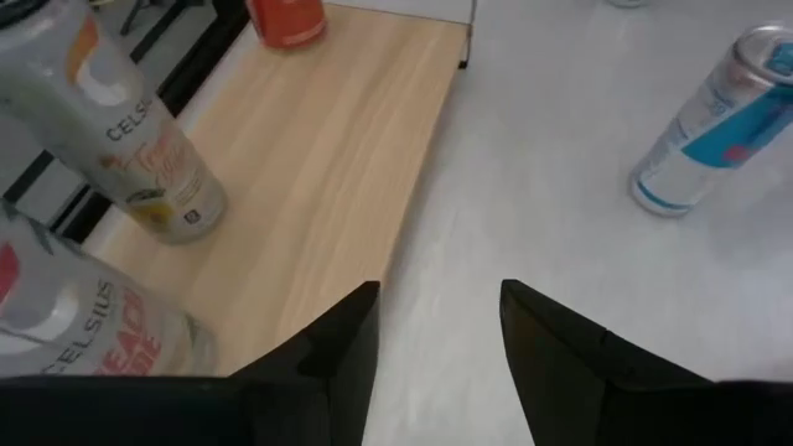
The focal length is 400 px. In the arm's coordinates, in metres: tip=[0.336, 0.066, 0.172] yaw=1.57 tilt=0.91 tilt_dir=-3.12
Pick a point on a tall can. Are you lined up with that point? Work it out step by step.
Tall can: pixel (76, 91)
Spot straight below the gripper: (424, 401)
Gap right in the image ~ -0.147 m
Gap up in the image ~ 0.094 m
Image right, in the arm's axes = (cos(yaw), sin(yaw)) = (cos(1.57), sin(1.57)) = (0.001, 1.000)
Image up, in the arm's axes = (-sin(yaw), cos(yaw)) = (-1.000, 0.001)
Move = gap right * image right + gap up * image up = -0.147 * (0.001, 1.000) + 0.094 * (-1.000, 0.001) = (-0.094, -0.147) m
New position = tip + move = (0.336, 0.066) + (-0.094, -0.147) = (0.242, -0.081) m
Distance to move = sqrt((-0.094)**2 + (-0.147)**2) = 0.174 m
Lined up (within 0.02 m)? 0.174 >= 0.02, so no
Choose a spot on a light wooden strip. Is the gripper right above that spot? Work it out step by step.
Light wooden strip: pixel (312, 134)
Spot straight below the gripper: (424, 401)
Gap right in the image ~ -0.083 m
Gap up in the image ~ 0.186 m
Image right, in the arm's axes = (cos(yaw), sin(yaw)) = (cos(1.57), sin(1.57)) = (0.001, 1.000)
Image up, in the arm's axes = (-sin(yaw), cos(yaw)) = (-1.000, 0.001)
Move = gap right * image right + gap up * image up = -0.083 * (0.001, 1.000) + 0.186 * (-1.000, 0.001) = (-0.186, -0.083) m
New position = tip + move = (0.336, 0.066) + (-0.186, -0.083) = (0.150, -0.017) m
Distance to move = sqrt((-0.186)**2 + (-0.083)**2) = 0.204 m
Lined up (within 0.02 m)? 0.204 >= 0.02, so no
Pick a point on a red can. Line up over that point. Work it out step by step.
Red can: pixel (290, 22)
Spot straight below the gripper: (424, 401)
Gap right in the image ~ -0.106 m
Gap up in the image ~ 0.279 m
Image right, in the arm's axes = (cos(yaw), sin(yaw)) = (cos(1.57), sin(1.57)) = (0.001, 1.000)
Image up, in the arm's axes = (-sin(yaw), cos(yaw)) = (-1.000, 0.001)
Move = gap right * image right + gap up * image up = -0.106 * (0.001, 1.000) + 0.279 * (-1.000, 0.001) = (-0.279, -0.106) m
New position = tip + move = (0.336, 0.066) + (-0.279, -0.106) = (0.057, -0.040) m
Distance to move = sqrt((-0.279)**2 + (-0.106)**2) = 0.298 m
Lined up to begin with (within 0.02 m)? 0.298 >= 0.02, so no
